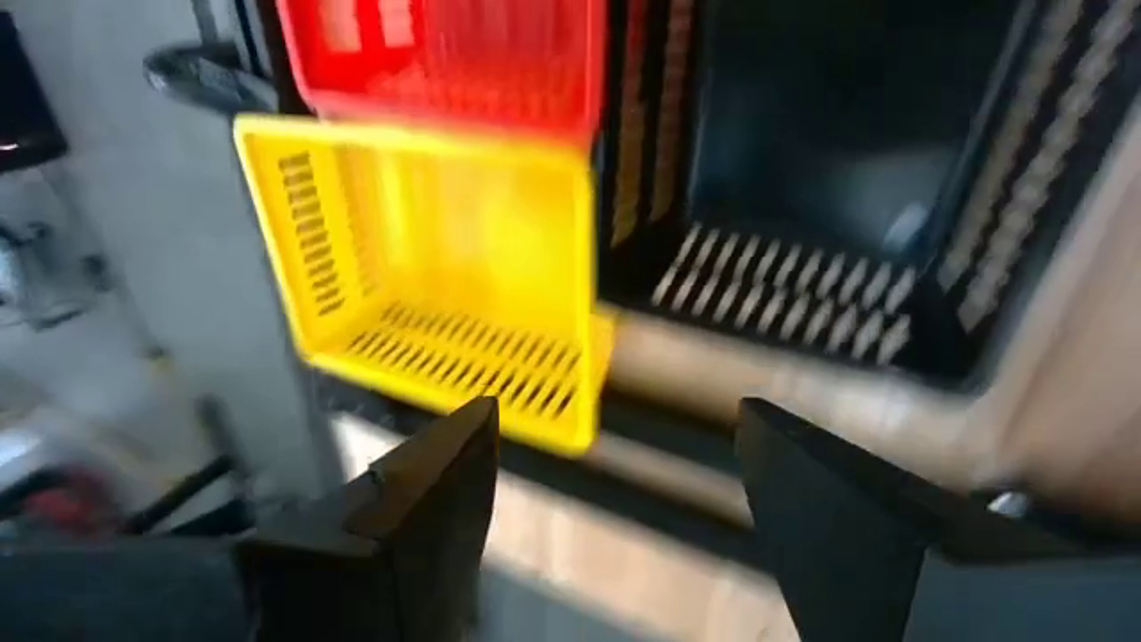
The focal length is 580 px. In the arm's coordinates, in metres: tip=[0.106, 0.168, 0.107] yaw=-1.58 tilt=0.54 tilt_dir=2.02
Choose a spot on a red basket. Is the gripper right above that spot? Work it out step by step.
Red basket: at (394, 65)
Where the gripper would land: (769, 211)
Gap right in the picture: about -0.157 m
Gap up in the picture: about 0.038 m
Picture right, in the arm's axes = (cos(yaw), sin(yaw)) = (cos(-1.58), sin(-1.58)) = (-0.009, -1.000)
Picture up, in the arm's axes = (-sin(yaw), cos(yaw)) = (1.000, -0.009)
Move = gap right * picture right + gap up * picture up = -0.157 * (-0.009, -1.000) + 0.038 * (1.000, -0.009) = (0.039, 0.157) m
Target = tip + move = (0.106, 0.168) + (0.039, 0.157) = (0.145, 0.325) m
Length of the move = sqrt(0.039^2 + 0.157^2) = 0.162 m
Lined up (within 0.02 m)? 0.162 >= 0.02, so no
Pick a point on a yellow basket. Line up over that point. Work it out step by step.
Yellow basket: at (430, 225)
Where the gripper would land: (769, 211)
Gap right in the picture: about -0.158 m
Gap up in the picture: about -0.036 m
Picture right, in the arm's axes = (cos(yaw), sin(yaw)) = (cos(-1.58), sin(-1.58)) = (-0.009, -1.000)
Picture up, in the arm's axes = (-sin(yaw), cos(yaw)) = (1.000, -0.009)
Move = gap right * picture right + gap up * picture up = -0.158 * (-0.009, -1.000) + (-0.036) * (1.000, -0.009) = (-0.035, 0.158) m
Target = tip + move = (0.106, 0.168) + (-0.035, 0.158) = (0.071, 0.326) m
Length of the move = sqrt((-0.035)^2 + 0.158^2) = 0.162 m
Lined up before moving (within 0.02 m)? 0.162 >= 0.02, so no
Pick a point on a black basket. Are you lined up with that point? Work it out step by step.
Black basket: at (853, 148)
Where the gripper would land: (769, 211)
Gap right in the picture: about 0.021 m
Gap up in the picture: about 0.024 m
Picture right, in the arm's axes = (cos(yaw), sin(yaw)) = (cos(-1.58), sin(-1.58)) = (-0.009, -1.000)
Picture up, in the arm's axes = (-sin(yaw), cos(yaw)) = (1.000, -0.009)
Move = gap right * picture right + gap up * picture up = 0.021 * (-0.009, -1.000) + 0.024 * (1.000, -0.009) = (0.024, -0.021) m
Target = tip + move = (0.106, 0.168) + (0.024, -0.021) = (0.130, 0.147) m
Length of the move = sqrt(0.024^2 + (-0.021)^2) = 0.032 m
Lined up (within 0.02 m)? 0.032 >= 0.02, so no
